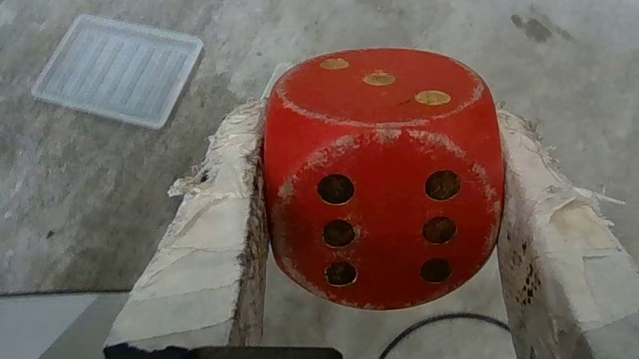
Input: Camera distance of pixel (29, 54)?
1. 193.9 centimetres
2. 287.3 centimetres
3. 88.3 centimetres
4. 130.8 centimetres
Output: 3. 88.3 centimetres
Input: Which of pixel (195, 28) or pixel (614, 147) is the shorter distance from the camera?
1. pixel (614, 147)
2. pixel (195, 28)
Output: 1. pixel (614, 147)
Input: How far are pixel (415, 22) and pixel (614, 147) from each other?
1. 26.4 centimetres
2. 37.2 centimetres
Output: 2. 37.2 centimetres
